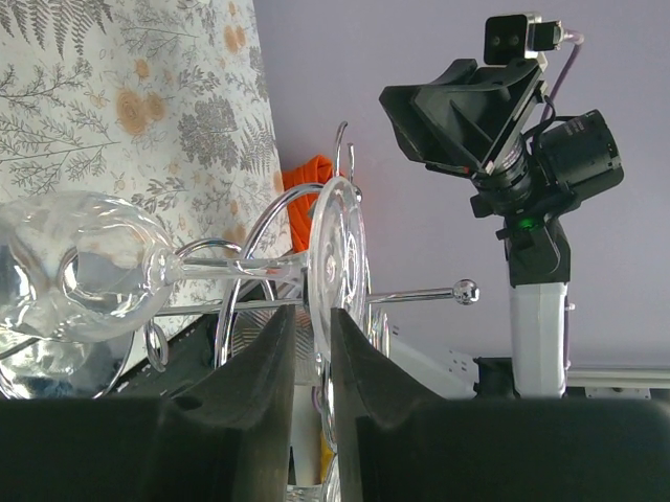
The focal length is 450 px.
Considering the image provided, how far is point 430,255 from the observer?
87.7 centimetres

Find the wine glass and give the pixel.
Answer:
[64, 267]

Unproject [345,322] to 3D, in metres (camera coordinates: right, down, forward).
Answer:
(0.003, 0.019, 0.122)

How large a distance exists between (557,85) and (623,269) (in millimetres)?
343

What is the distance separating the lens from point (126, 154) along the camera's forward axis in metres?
0.433

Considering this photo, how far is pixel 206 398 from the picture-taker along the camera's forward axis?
7.2cm

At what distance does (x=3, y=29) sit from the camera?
319 mm

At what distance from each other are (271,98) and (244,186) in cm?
27.2

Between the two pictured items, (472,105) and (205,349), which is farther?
(205,349)

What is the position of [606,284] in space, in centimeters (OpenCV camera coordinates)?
(49.0, 6.2, 82.1)

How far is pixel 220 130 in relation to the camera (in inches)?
24.18

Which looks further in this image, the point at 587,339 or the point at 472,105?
the point at 587,339

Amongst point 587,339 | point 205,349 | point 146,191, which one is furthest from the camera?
point 587,339

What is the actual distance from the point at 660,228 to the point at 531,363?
0.432 metres

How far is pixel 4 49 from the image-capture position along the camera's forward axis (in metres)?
0.319

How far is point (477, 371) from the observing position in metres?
0.604

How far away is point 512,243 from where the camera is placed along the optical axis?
461 mm

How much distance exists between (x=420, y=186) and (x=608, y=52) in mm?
357
